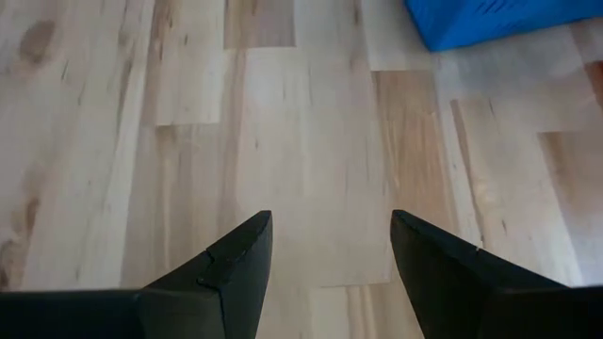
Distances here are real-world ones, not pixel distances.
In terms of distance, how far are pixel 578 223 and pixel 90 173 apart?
0.255 metres

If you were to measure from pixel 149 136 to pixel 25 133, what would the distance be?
0.217ft

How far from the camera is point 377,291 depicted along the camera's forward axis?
0.475ft

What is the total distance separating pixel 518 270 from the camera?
6.4cm

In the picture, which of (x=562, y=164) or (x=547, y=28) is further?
(x=547, y=28)

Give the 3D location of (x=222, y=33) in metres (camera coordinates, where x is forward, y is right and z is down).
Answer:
(0.187, -0.052, -0.084)

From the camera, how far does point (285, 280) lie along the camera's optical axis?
145 mm

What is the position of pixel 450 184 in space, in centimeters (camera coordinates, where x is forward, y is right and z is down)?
(16.2, 7.7, 0.8)

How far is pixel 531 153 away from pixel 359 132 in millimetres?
97

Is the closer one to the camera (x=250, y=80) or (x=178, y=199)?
(x=178, y=199)

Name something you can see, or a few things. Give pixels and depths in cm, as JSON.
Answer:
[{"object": "blue bin", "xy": [490, 19], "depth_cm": 16.5}]

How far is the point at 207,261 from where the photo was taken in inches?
2.71

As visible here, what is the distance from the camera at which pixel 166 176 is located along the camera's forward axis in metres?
0.158

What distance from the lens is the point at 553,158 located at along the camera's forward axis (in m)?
0.169

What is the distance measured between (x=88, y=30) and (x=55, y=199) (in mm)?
105

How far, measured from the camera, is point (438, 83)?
7.15 inches

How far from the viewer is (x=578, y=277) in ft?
0.490
